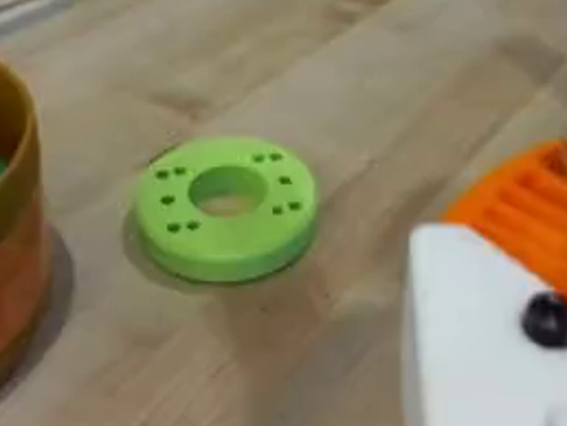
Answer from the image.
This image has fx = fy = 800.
How wide should I open the fingers to get around the green disc?
[A] 0.044 m
[B] 0.156 m
[C] 0.083 m
Answer: C
Quick one: depth of the green disc?
[A] 0.228 m
[B] 0.406 m
[C] 0.128 m
[D] 0.071 m
Answer: B
